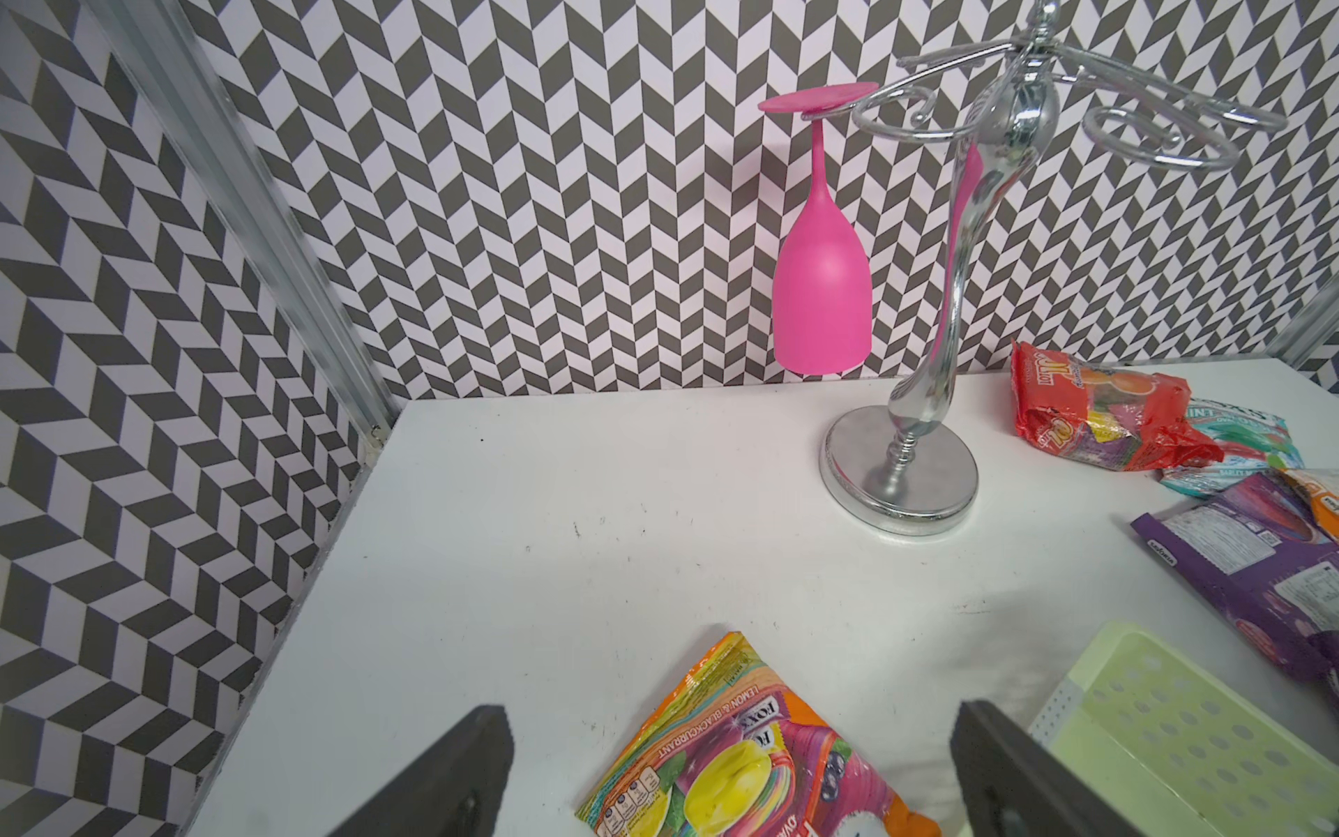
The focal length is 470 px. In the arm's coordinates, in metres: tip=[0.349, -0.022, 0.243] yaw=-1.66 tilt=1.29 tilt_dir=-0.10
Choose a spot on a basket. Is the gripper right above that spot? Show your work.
Basket: at (1183, 757)
Where the gripper would land: below the picture
Offset right in the picture: about 0.281 m
Offset up in the picture: about 0.049 m
Picture right, in the arm's axes = (cos(yaw), sin(yaw)) = (cos(-1.66), sin(-1.66)) = (-0.089, -0.996)
Picture up, in the arm's axes = (-sin(yaw), cos(yaw)) = (0.996, -0.089)
Move = offset right * picture right + offset up * picture up = 0.281 * (-0.089, -0.996) + 0.049 * (0.996, -0.089) = (0.024, -0.284) m
Target = tip + move = (0.349, -0.022) + (0.024, -0.284) = (0.373, -0.306) m
Distance to move = sqrt(0.024^2 + (-0.284)^2) = 0.285 m
Lined up (within 0.02 m)? 0.285 >= 0.02, so no
